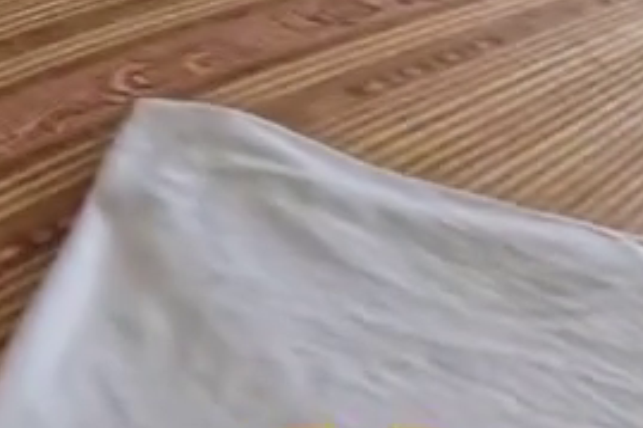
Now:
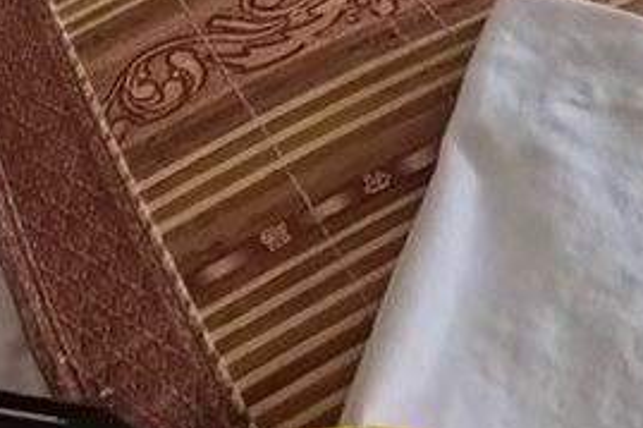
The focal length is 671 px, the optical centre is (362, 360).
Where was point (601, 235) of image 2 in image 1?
[196, 251]
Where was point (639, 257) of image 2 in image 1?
[223, 259]
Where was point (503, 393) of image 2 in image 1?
[122, 360]
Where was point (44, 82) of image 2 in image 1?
out of view
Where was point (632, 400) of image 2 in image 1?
[218, 354]
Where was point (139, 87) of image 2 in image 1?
out of view
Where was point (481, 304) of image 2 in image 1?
[104, 301]
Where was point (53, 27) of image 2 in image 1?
out of view
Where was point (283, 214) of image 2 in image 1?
out of view
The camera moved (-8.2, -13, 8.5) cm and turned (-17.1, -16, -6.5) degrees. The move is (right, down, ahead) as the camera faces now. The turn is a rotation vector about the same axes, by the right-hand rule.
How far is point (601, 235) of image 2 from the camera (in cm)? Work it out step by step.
Same point in image 1: (196, 251)
Lens distortion: too large to triangulate
Depth by eye ≈ 27.9 cm
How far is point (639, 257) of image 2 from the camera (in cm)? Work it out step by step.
Same point in image 1: (223, 259)
Lens distortion: too large to triangulate
Depth by eye ≈ 27.6 cm
